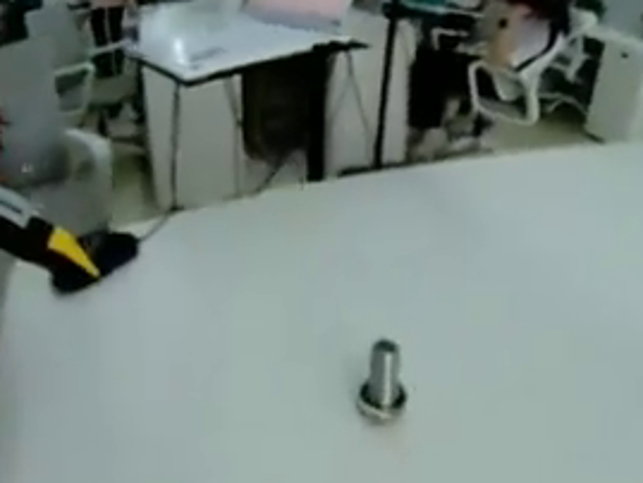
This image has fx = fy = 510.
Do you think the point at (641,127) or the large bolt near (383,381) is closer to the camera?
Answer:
The large bolt near (383,381).
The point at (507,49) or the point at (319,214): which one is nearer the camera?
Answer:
The point at (319,214).
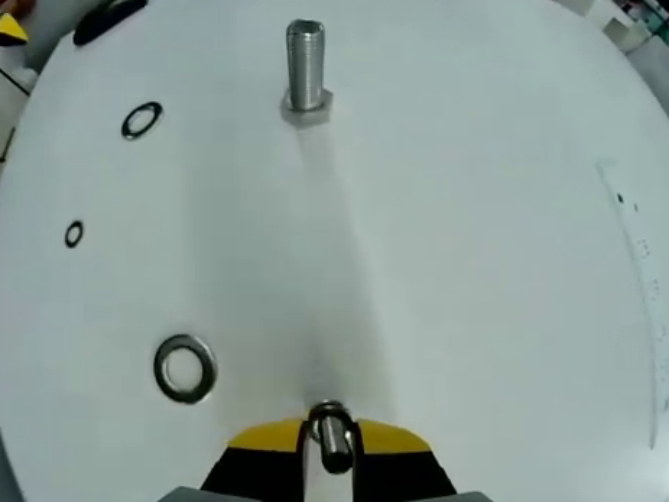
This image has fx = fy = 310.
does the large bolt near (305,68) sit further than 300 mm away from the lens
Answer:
No.
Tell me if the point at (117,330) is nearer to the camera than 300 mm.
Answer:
Yes.
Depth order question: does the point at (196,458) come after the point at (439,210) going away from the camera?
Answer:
No.
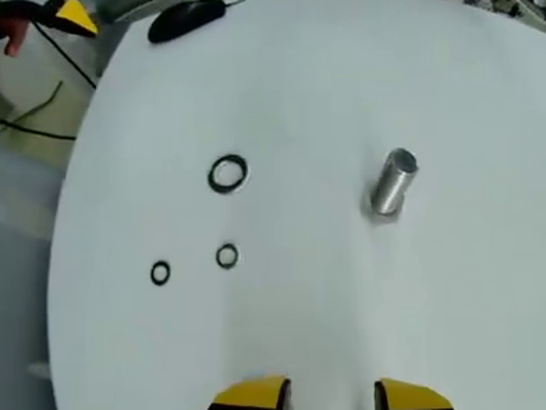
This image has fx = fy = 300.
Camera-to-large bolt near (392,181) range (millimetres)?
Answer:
161 mm.
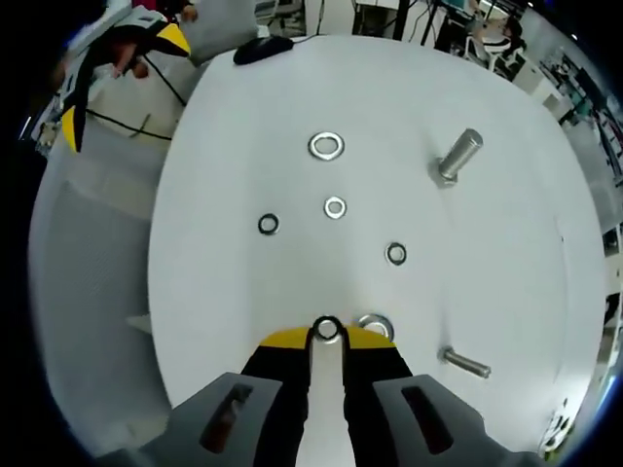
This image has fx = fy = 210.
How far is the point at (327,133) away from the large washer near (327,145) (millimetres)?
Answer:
16 mm.
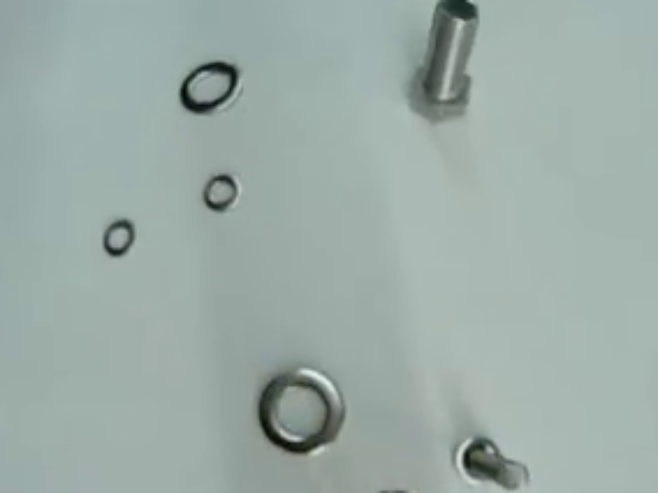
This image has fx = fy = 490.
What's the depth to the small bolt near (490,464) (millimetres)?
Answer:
176 mm.
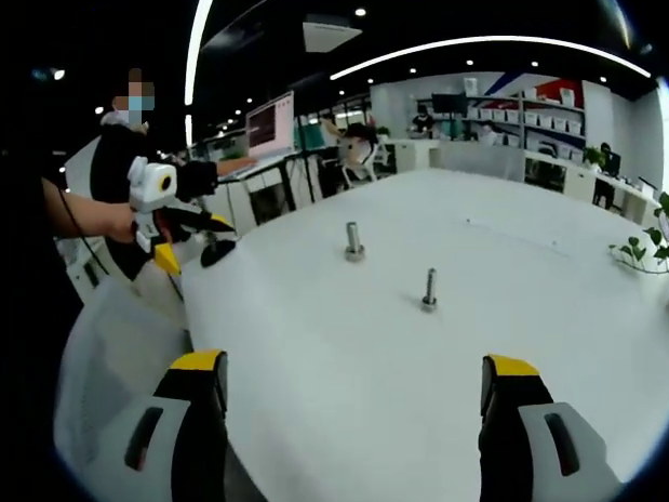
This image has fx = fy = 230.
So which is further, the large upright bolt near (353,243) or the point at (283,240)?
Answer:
The point at (283,240).
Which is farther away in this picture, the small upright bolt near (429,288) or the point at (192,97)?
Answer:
The point at (192,97).
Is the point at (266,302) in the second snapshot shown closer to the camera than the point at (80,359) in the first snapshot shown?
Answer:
Yes.
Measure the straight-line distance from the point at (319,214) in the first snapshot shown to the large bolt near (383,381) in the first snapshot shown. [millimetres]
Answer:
314 mm.
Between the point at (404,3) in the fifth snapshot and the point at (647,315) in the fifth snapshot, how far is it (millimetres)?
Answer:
218 mm.
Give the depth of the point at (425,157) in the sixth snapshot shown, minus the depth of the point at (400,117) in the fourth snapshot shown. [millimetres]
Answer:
2939 mm.
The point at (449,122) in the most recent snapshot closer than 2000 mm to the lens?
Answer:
No.
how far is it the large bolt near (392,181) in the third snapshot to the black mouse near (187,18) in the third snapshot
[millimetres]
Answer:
336 mm.
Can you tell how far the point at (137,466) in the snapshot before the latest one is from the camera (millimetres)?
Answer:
191 mm.
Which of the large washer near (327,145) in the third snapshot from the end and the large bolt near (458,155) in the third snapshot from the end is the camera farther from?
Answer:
The large washer.
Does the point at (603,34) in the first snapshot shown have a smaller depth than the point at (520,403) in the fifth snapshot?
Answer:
No.
